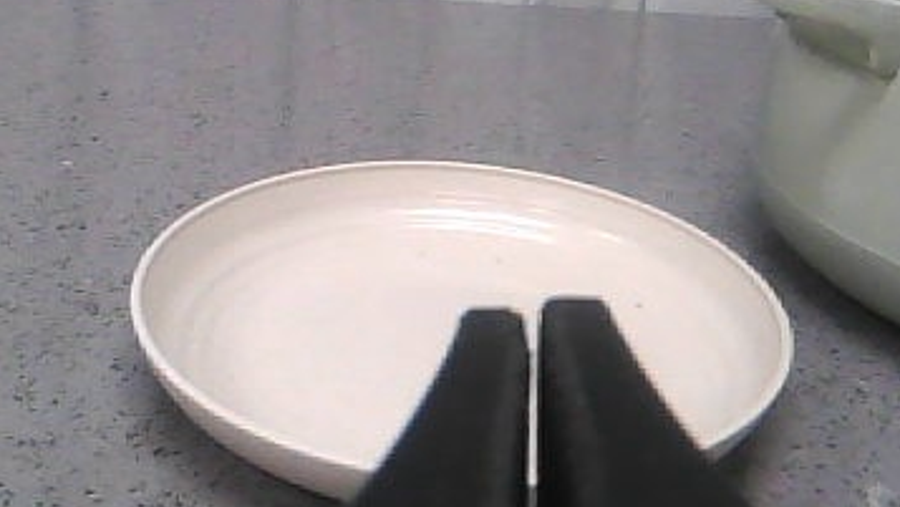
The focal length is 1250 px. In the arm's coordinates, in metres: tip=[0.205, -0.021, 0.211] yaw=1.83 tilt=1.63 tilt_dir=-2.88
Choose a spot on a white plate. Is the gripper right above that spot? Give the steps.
White plate: pixel (301, 301)
Spot straight below the gripper: below the picture
Gap right in the picture ≈ -0.054 m
Gap up in the picture ≈ 0.253 m
Picture right, in the arm's axes = (cos(yaw), sin(yaw)) = (cos(1.83), sin(1.83)) = (-0.256, 0.967)
Picture up, in the arm's axes = (-sin(yaw), cos(yaw)) = (-0.967, -0.256)
Move = gap right * picture right + gap up * picture up = -0.054 * (-0.256, 0.967) + 0.253 * (-0.967, -0.256) = (-0.231, -0.117) m
Target = tip + move = (0.205, -0.021) + (-0.231, -0.117) = (-0.026, -0.138) m
Distance to move = sqrt((-0.231)^2 + (-0.117)^2) = 0.259 m
Lined up (within 0.02 m)? 0.259 >= 0.02, so no
